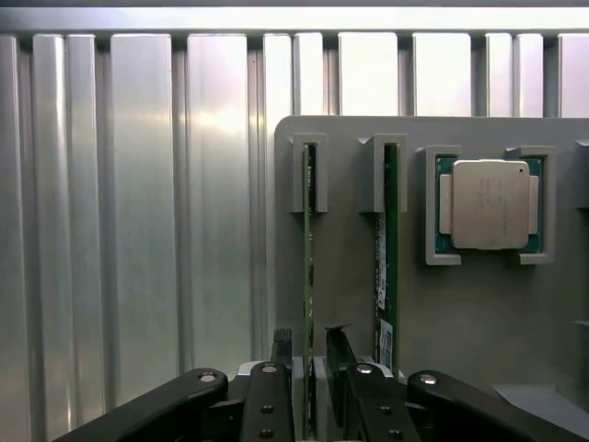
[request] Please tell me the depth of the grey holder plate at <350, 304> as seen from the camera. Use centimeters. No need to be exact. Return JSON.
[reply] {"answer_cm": 19}
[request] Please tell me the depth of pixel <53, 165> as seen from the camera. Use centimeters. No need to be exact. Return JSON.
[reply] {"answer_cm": 19}
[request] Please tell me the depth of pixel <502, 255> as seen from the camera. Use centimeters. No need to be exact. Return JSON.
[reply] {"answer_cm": 19}
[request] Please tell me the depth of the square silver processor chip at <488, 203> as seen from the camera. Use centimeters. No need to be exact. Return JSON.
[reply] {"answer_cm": 17}
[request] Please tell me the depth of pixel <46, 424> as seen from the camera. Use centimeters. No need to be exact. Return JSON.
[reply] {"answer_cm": 19}
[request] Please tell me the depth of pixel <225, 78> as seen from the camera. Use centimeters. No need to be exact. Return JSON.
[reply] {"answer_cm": 19}
